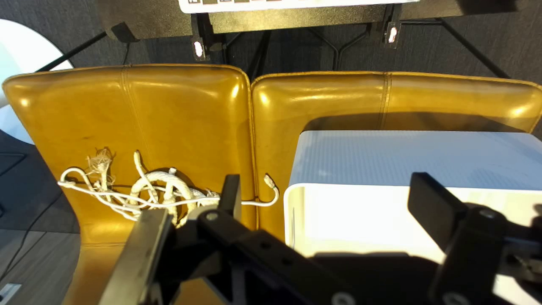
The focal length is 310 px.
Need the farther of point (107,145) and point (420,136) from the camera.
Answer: point (107,145)
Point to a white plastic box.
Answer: (381,156)
